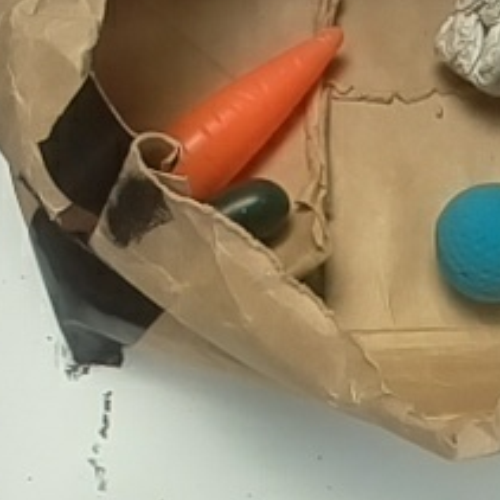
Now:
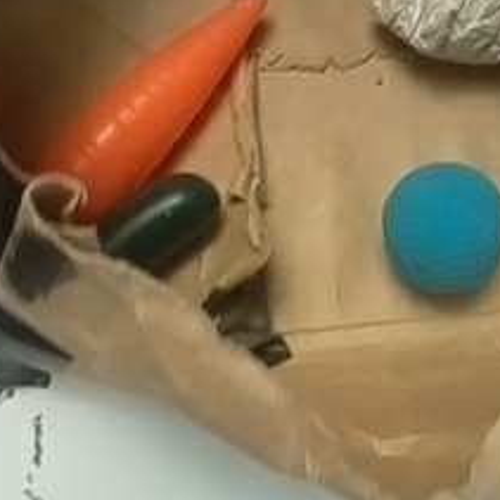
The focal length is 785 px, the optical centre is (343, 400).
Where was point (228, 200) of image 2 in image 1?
[297, 207]
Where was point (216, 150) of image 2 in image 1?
[289, 164]
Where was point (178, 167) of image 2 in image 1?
[255, 174]
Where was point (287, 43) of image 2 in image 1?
[359, 77]
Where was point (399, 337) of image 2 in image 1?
[444, 343]
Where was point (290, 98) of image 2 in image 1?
[358, 124]
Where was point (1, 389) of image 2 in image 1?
[77, 366]
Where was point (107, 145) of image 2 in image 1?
[195, 150]
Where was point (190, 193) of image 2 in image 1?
[264, 195]
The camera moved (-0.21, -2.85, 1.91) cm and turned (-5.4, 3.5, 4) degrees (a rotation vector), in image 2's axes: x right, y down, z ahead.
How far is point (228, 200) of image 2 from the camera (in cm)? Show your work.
Match in image 1: (297, 207)
Lens distortion: small
Without the rotation = (297, 207) rotated by (5.4, -3.5, -4) degrees = (230, 131)
Parallax in y = 131 - 200 = -69 px
Pixels from centre = 131 - 400 = -269 px
Depth = (focal length * move down - pixels from centre * move ahead) / parallax = (785 * (-2.85) - (-269) * 1.91) / (-69) = (-2237.25 - (-513.79)) / (-69) = -1723.46 / (-69) = 25.0 cm
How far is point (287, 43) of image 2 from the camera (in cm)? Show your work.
Match in image 1: (359, 77)
Lens distortion: too large to triangulate
Estimated depth ~ 26.3 cm
